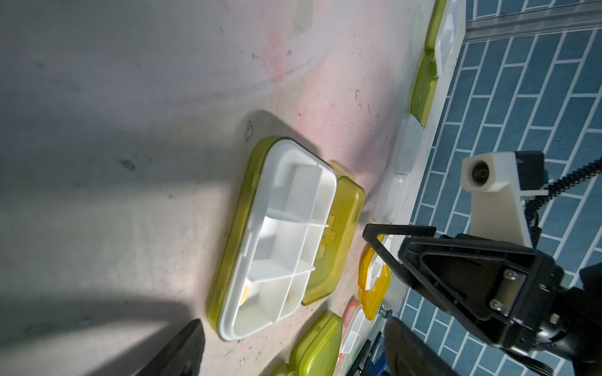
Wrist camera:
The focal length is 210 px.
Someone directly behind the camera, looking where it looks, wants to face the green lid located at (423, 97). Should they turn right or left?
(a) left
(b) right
b
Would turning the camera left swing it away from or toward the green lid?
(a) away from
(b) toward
a
